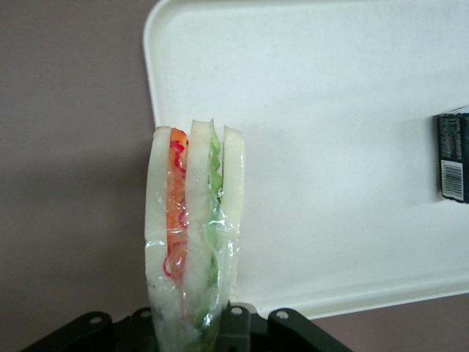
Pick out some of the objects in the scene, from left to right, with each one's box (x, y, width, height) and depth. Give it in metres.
- white tray: [144, 0, 325, 318], 0.227 m
- black box: [437, 107, 32, 96], 0.223 m

